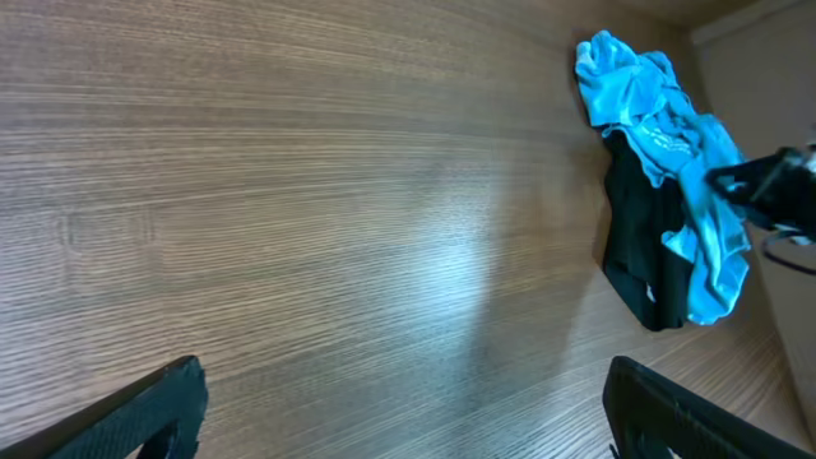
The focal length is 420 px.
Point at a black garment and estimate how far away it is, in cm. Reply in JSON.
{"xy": [644, 267], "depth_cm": 48.4}
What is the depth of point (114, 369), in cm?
21.0
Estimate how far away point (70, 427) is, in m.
0.06
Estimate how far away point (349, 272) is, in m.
0.29
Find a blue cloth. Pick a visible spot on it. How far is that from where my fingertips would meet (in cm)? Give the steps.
Where the fingertips would meet: at (404, 376), depth ~ 9.5 cm
Blue cloth: at (639, 103), depth ~ 51.0 cm
Forward = object depth - fingertip depth = 51.0 - 9.5 = 41.5 cm
Right of the fingertips ~ 28.8 cm
Down from the fingertips ~ -19.1 cm
Total distance = sqrt(forward**2 + right**2 + down**2) = sqrt(41.5**2 + 28.8**2 + (-19.1)**2) = 54.0 cm
